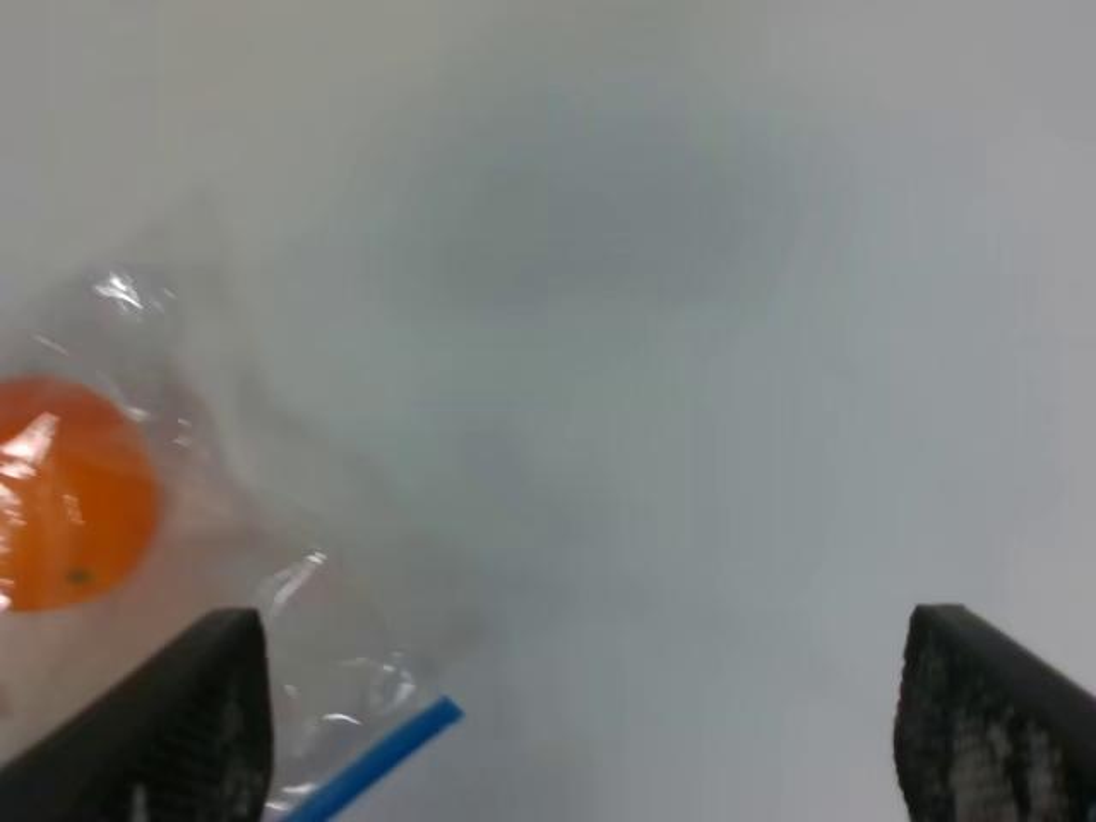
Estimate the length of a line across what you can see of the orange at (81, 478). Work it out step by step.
Physical size ≈ 7.5 cm
Edge pixels: (81, 386), (81, 601)
Apparent size = 601 − 386 = 215 px
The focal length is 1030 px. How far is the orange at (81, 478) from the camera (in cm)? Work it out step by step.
Depth = focal length × physical size / apparent size = 1030 × 7.5 / 215 = 35.9 cm
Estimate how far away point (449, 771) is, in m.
0.32
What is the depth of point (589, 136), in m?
0.40
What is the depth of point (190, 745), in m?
0.10
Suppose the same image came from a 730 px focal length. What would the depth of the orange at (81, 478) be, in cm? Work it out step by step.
Depth = focal length × physical size / apparent size = 730 × 7.5 / 215 = 25.5 cm
